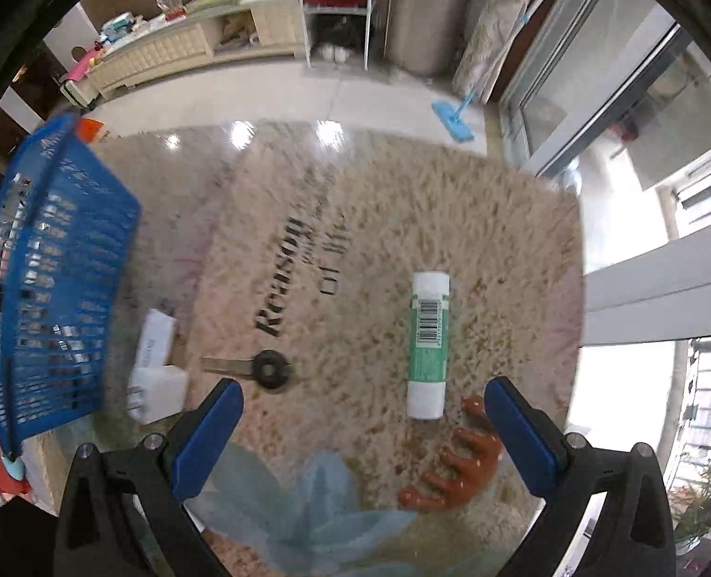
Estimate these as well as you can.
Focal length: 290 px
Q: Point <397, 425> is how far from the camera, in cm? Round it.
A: Looks like 20 cm.
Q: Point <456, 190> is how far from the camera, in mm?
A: I'd estimate 233 mm.
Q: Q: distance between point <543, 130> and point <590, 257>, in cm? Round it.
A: The distance is about 64 cm.
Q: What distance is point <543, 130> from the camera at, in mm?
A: Point <543, 130> sits about 989 mm away.
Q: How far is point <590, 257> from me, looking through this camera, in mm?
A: Looks like 1024 mm.
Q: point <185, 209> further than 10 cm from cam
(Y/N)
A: Y
